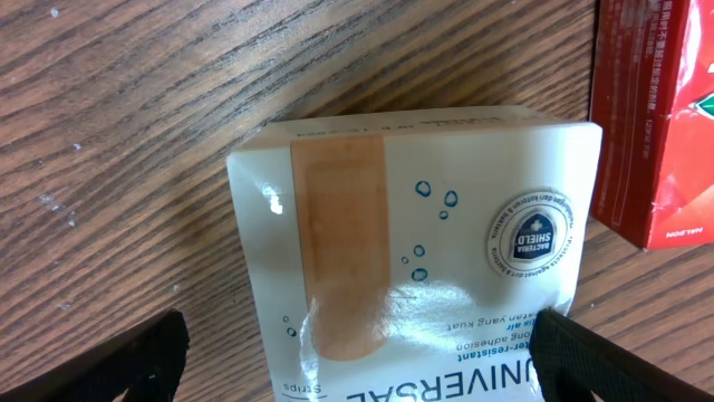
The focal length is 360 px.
<question>Let me know whether point column 443, row 83 is farther from the camera than 50 millimeters.</question>
<answer>yes</answer>
<question>Point column 35, row 360 or point column 213, row 73, which one's closer? Answer in a sentence.</question>
<answer>That's point column 213, row 73.</answer>
<question>Report the depth difference of point column 90, row 344 with respect to point column 491, row 46. Tell me briefly.</question>
<answer>26 millimeters more distance.</answer>
<question>Report the depth value at point column 97, row 265. Answer in a sentence.</question>
<answer>That's 117 millimeters.</answer>
<question>So how far away from us is point column 202, row 329 in this picture? Answer in a sentence.</question>
<answer>Its depth is about 127 millimeters.</answer>
